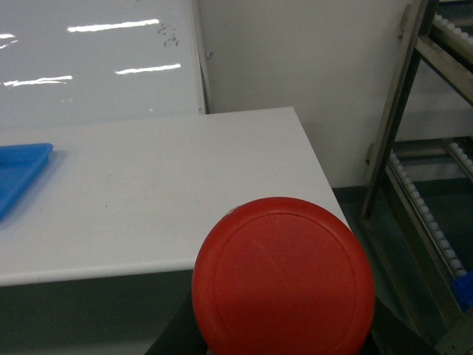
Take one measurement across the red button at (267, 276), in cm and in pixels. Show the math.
True size ≈ 3.9 cm
Edge pixels: (193, 276), (372, 276)
Size in the image = 372 - 193 = 179 px
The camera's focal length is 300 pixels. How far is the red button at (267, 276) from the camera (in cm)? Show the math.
Depth = focal length · true size / size in the image = 300 · 3.9 / 179 = 6.5 cm
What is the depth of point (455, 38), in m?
0.79
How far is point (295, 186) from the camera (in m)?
0.58
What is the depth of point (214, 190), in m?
0.58
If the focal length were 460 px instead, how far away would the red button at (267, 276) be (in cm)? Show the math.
Depth = focal length · true size / size in the image = 460 · 3.9 / 179 = 10.0 cm
